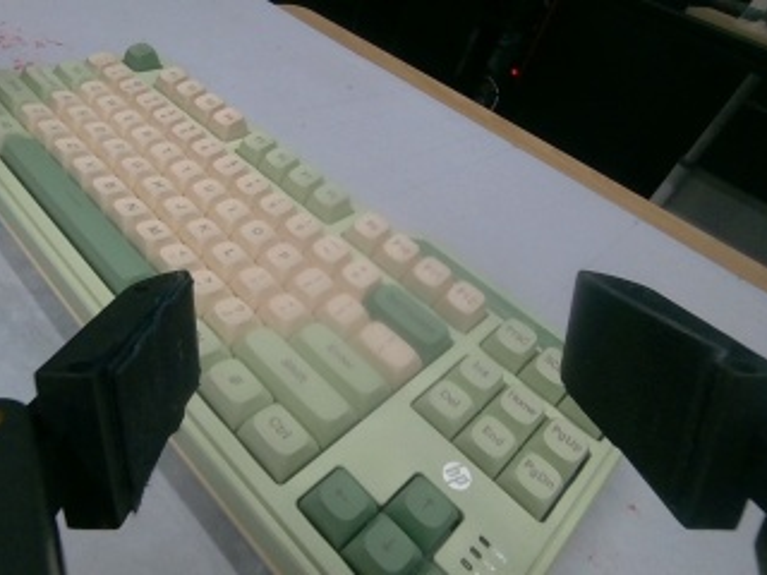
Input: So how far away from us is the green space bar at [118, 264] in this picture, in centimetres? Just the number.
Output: 20.5
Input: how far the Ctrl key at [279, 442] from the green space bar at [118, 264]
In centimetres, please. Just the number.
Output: 9.8
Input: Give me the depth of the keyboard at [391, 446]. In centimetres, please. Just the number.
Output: 17.9
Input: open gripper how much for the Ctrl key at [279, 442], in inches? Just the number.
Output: 0.9
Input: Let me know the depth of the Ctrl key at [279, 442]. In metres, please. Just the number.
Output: 0.165
